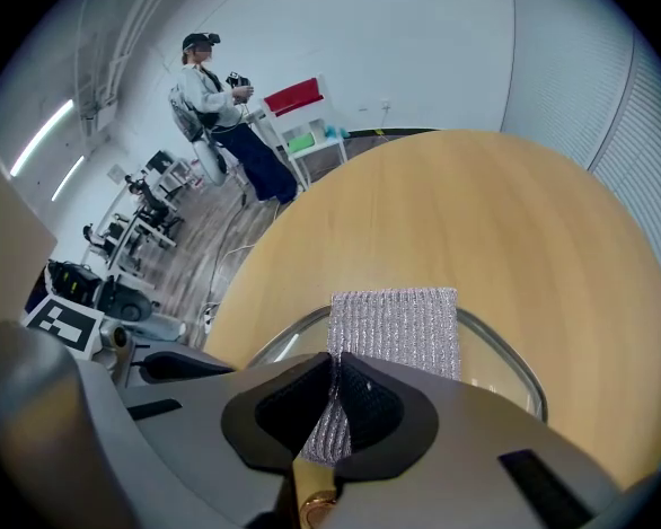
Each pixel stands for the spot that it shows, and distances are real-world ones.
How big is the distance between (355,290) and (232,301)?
0.163 meters

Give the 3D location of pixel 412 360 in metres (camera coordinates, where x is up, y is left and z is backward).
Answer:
(-0.063, -0.054, -0.096)

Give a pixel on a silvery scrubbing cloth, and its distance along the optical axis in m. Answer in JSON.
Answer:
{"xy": [402, 327], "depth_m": 0.105}

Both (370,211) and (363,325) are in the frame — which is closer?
(363,325)

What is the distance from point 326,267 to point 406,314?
0.336 feet

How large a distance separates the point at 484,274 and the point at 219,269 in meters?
1.739

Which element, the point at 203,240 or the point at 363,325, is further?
the point at 203,240

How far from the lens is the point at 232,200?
195.1cm

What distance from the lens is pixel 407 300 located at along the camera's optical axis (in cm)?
11.1

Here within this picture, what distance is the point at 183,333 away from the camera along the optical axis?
1221 millimetres

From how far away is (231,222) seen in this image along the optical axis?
1.700m

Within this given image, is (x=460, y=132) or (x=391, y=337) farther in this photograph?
(x=460, y=132)

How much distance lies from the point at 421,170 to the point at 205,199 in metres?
3.217

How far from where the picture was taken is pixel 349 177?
25.5 cm

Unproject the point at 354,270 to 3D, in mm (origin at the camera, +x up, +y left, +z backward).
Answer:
(-6, -25, -176)

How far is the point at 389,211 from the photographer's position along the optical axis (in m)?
0.199

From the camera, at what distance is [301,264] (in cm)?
20.0

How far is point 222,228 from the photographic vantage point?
171.9 centimetres

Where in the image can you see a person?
[221, 102]
